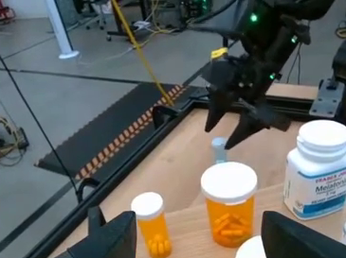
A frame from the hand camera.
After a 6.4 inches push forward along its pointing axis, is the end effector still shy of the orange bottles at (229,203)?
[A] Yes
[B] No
B
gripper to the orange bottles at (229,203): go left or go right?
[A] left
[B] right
B
